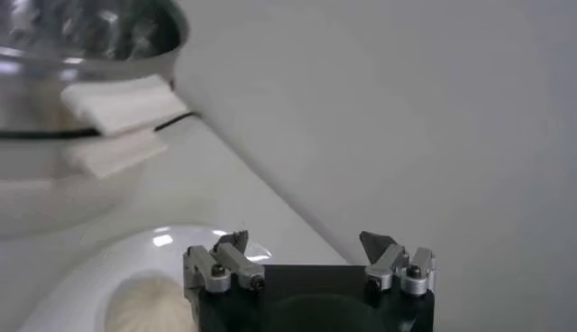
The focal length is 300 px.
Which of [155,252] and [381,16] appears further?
[381,16]

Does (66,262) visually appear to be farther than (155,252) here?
No

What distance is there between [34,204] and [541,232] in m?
0.600

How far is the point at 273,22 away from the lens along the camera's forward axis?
50.2 cm

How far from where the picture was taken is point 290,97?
534 millimetres

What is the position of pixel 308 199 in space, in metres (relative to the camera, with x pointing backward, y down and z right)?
(-0.548, 0.060, 0.031)

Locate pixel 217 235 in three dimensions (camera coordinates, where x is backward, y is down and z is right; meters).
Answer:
(-0.390, 0.089, -0.098)

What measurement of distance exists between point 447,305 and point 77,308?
1.666ft

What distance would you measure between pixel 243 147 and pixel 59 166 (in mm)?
275

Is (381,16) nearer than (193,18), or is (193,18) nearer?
(381,16)

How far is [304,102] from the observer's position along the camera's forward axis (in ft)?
1.713

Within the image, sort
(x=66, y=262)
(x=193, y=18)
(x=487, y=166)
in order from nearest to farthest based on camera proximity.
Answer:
(x=66, y=262), (x=487, y=166), (x=193, y=18)

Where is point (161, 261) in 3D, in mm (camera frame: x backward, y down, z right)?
(-334, 107, -148)

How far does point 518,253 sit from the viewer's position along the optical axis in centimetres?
40.3

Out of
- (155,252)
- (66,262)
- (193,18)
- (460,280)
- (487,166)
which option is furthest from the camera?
(193,18)

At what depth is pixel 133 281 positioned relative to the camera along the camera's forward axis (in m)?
0.306

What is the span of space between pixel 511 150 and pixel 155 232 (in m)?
0.453

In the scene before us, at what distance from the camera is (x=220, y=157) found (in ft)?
1.598

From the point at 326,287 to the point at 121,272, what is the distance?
0.253 metres

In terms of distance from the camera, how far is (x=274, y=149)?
571 millimetres

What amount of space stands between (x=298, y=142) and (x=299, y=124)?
3.2 centimetres

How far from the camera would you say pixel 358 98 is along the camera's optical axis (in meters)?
0.465

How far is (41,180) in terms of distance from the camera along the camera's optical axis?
32.1cm
